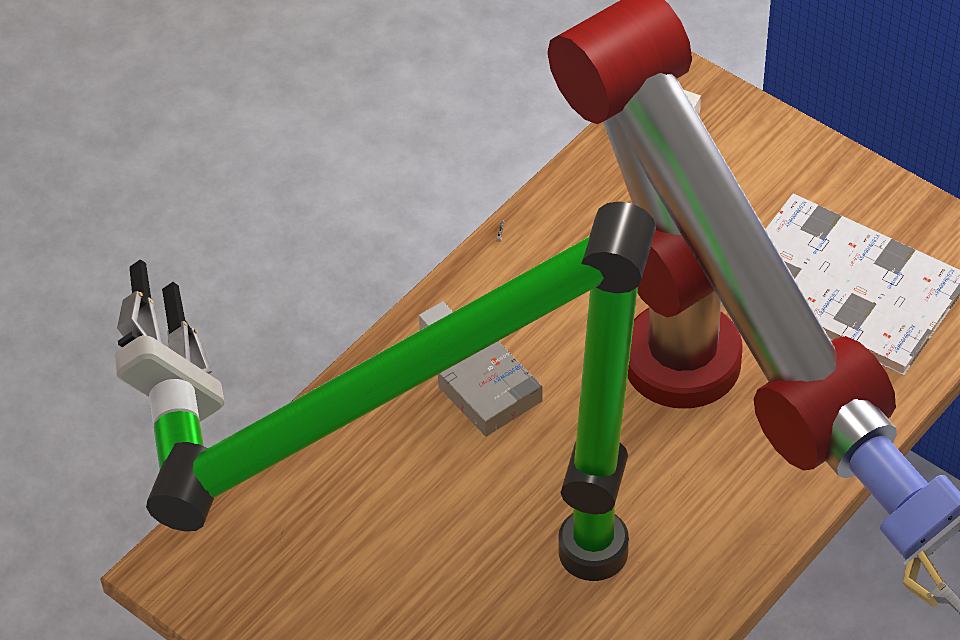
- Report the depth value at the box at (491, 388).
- Approx. 2.64 meters
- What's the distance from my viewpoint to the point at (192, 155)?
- Approx. 4.01 meters
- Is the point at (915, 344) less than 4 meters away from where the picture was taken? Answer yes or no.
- Yes
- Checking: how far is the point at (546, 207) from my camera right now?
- Approx. 2.83 meters
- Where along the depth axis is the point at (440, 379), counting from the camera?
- Approx. 2.66 meters
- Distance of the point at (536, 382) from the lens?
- Approx. 2.64 meters
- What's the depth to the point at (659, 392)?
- Approx. 2.63 meters
